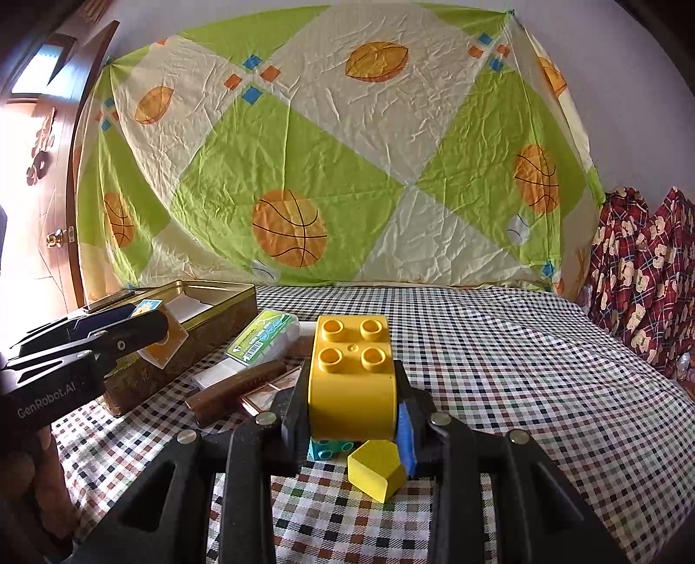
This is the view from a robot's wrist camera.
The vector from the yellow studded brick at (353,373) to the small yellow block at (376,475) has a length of 0.070 m.
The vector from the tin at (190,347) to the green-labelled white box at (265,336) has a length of 0.095 m.
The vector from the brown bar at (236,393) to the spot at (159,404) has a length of 0.087 m.
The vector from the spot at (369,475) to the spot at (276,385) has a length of 0.118 m.
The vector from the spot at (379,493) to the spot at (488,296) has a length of 0.450 m.
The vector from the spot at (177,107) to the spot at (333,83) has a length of 0.382 m.
